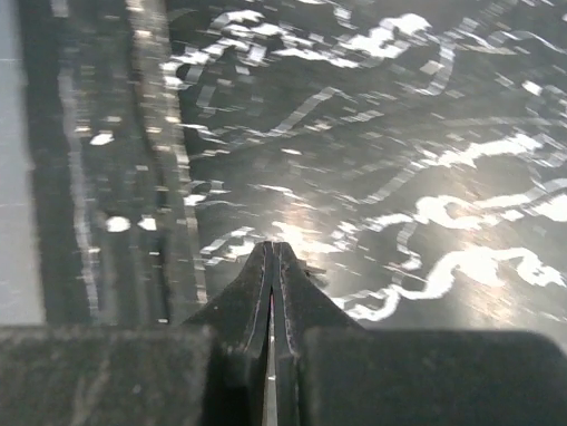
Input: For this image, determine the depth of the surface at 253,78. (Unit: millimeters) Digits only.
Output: 337
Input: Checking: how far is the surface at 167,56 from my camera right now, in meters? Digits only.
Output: 0.360
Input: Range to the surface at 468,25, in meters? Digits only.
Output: 0.295
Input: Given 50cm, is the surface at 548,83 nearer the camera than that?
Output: yep
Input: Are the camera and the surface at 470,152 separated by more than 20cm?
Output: yep
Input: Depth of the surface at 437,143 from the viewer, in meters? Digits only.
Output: 0.297
